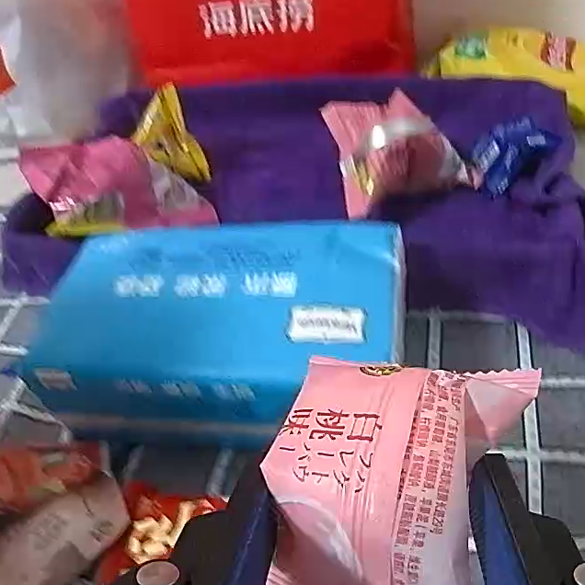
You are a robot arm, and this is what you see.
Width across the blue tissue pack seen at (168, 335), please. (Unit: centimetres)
9.3cm
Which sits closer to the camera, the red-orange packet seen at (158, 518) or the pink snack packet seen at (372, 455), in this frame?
the pink snack packet
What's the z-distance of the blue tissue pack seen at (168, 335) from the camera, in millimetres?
202mm
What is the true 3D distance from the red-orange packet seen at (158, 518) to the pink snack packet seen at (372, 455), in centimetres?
12.5cm
